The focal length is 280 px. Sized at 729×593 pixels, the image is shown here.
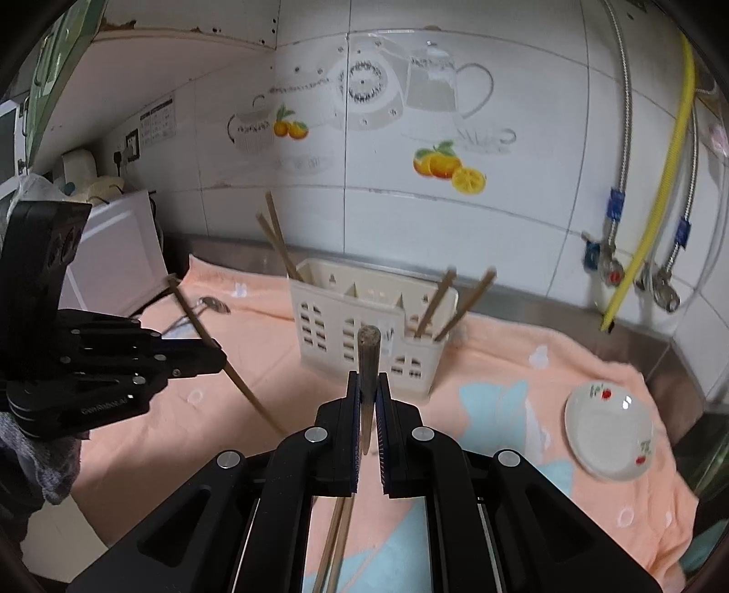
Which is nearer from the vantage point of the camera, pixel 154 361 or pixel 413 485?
pixel 413 485

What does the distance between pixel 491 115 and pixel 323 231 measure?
1.025ft

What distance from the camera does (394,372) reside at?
1.095ft

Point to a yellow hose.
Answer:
(669,179)

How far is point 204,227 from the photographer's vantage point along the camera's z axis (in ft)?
1.734

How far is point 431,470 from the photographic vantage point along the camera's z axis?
6.2 centimetres

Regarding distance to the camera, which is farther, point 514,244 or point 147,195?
point 147,195

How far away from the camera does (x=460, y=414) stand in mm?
337

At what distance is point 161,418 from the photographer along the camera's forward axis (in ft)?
0.956

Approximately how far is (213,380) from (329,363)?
177 millimetres

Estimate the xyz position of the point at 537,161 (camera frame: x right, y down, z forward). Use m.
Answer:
(0.224, -0.191, 0.273)

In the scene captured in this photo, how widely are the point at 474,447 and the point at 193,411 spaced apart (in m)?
0.368

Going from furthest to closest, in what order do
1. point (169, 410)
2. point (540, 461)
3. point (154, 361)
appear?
point (169, 410), point (540, 461), point (154, 361)

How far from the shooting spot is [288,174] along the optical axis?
40.4 cm

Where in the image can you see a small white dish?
(608,431)

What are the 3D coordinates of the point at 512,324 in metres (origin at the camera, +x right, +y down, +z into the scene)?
(0.222, 0.021, 0.379)

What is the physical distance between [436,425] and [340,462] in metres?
0.294

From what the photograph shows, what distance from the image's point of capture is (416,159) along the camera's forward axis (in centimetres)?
33.3

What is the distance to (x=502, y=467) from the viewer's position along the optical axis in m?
0.057
